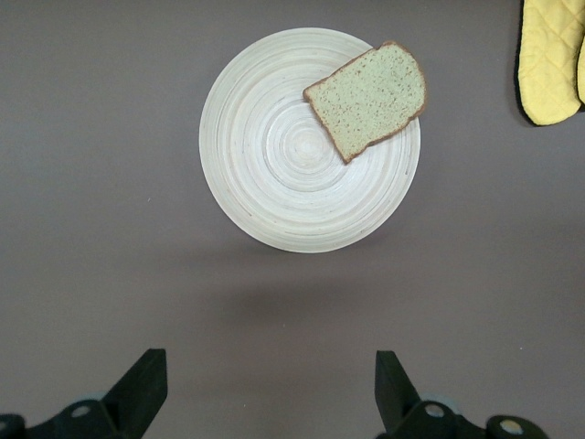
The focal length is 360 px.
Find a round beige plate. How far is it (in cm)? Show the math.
Pixel: (277, 174)
Opposite edges: (246, 48), (365, 236)
Span in pixels = √((365 - 246)² + (236 - 48)²) = 222 px
Actual span ≈ 30.0 cm
Depth = focal length · actual span / span in pixels = 360 · 30.0 / 222 = 48.6 cm
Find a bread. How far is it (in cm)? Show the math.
Pixel: (370, 98)
Opposite edges: (324, 127), (418, 68)
Span in pixels = √((418 - 324)² + (127 - 68)²) = 111 px
Actual span ≈ 13.8 cm
Depth = focal length · actual span / span in pixels = 360 · 13.8 / 111 = 44.8 cm
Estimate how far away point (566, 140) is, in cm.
51.9
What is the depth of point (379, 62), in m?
0.450
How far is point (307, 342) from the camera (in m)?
0.560
